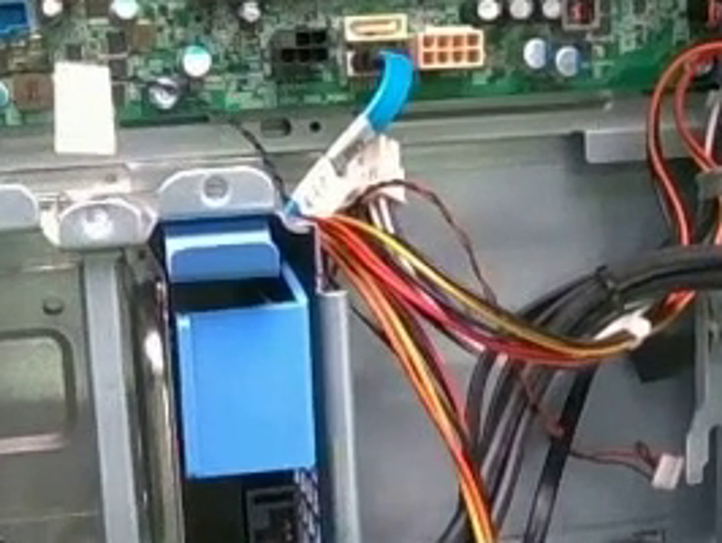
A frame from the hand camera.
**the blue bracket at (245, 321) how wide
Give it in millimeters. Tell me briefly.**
The blue bracket at (245, 321) is approximately 21 mm in width.

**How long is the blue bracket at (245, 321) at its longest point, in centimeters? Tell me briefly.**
Physically, the blue bracket at (245, 321) is about 4.0 cm in length.

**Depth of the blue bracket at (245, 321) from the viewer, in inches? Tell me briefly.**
From the viewpoint of this photo, the blue bracket at (245, 321) is 6.6 in away.

